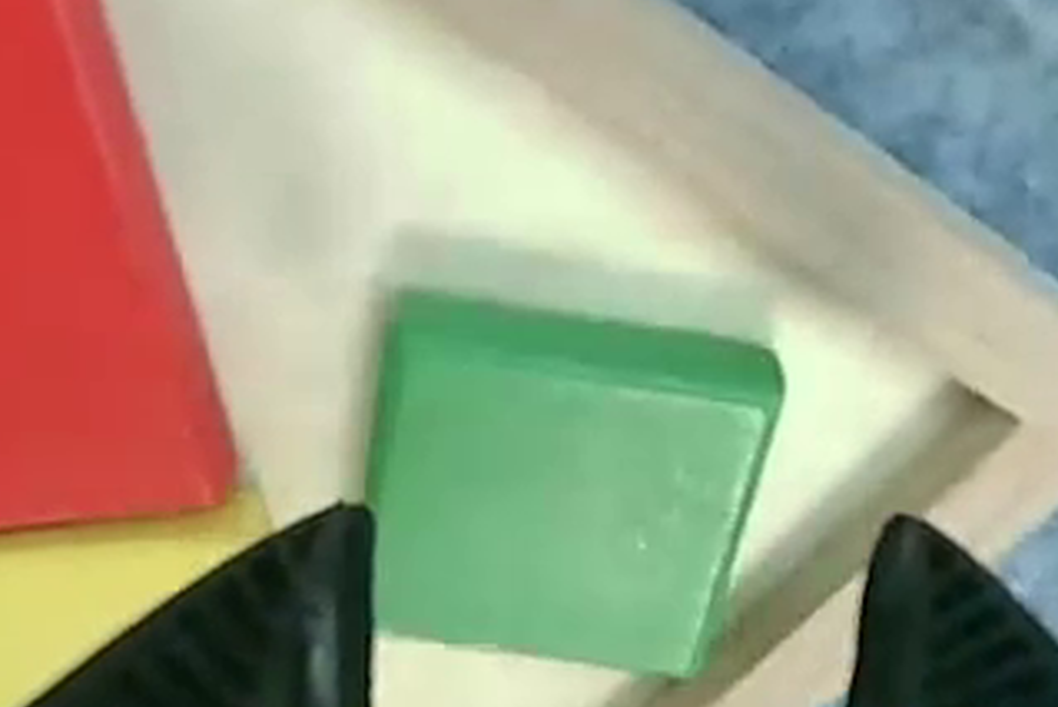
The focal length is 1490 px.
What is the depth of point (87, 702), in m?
0.096
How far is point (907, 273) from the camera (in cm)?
12.7
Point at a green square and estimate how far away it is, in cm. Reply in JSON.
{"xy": [568, 479], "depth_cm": 13.5}
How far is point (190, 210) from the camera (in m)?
0.133
